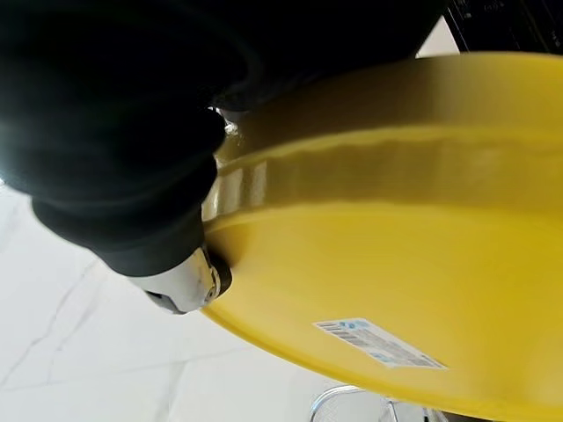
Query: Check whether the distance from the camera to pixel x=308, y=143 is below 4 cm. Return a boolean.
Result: false
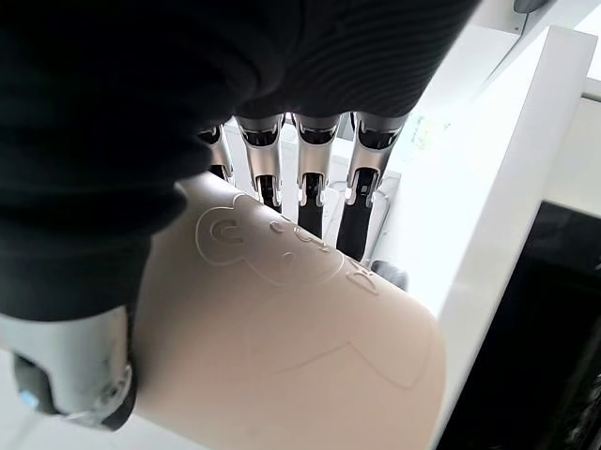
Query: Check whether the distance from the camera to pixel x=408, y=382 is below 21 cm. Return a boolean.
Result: true
